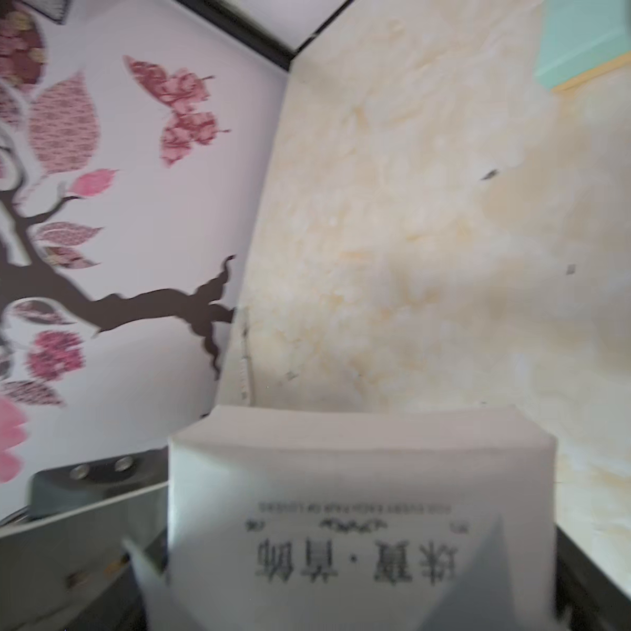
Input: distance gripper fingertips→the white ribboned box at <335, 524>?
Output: The white ribboned box at <335, 524> is 0.035 m away.
